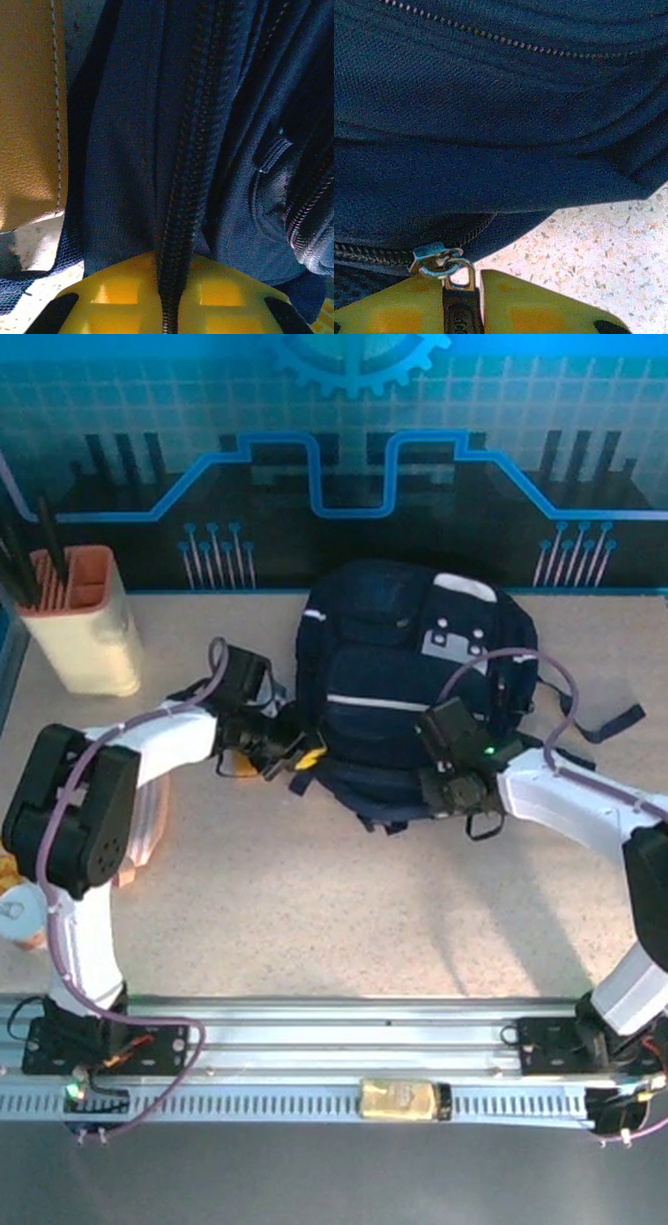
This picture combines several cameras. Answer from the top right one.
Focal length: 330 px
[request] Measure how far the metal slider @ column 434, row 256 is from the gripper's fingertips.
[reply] Looks like 14mm.
